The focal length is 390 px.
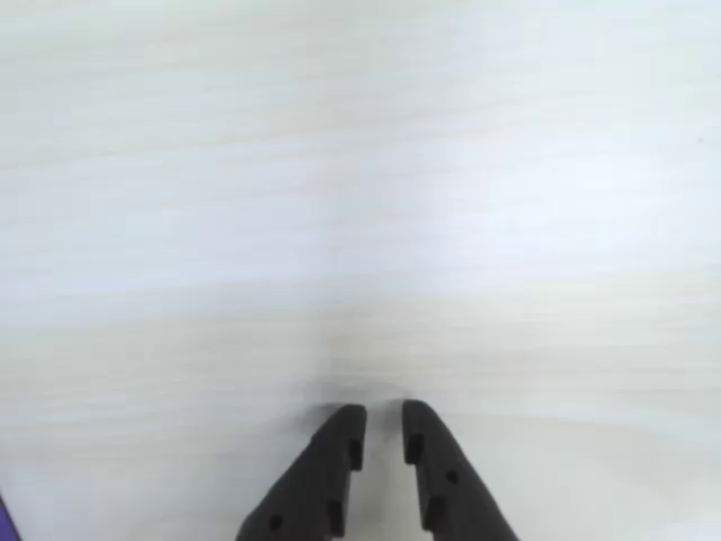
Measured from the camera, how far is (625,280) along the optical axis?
12.4 centimetres

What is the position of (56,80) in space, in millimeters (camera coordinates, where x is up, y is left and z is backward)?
(74, 93, -133)

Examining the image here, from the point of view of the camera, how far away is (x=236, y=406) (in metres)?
0.14

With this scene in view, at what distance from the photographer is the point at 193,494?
138 mm

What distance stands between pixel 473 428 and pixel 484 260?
5.6cm

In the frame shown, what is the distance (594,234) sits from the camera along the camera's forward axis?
0.12 metres

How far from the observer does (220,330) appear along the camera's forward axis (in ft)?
0.44

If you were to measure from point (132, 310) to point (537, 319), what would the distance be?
136 millimetres

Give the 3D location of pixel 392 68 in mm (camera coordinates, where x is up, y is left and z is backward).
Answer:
(72, -20, -124)

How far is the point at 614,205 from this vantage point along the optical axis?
4.82 inches

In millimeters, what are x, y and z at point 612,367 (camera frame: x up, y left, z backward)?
(-23, -91, -126)

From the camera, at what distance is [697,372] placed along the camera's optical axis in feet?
0.41

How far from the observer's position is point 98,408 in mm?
138

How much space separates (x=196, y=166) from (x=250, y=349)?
0.06 metres

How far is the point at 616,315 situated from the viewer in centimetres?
12.5

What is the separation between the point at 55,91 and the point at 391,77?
114mm

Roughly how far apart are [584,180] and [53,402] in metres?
0.19

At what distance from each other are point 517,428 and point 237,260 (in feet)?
0.36
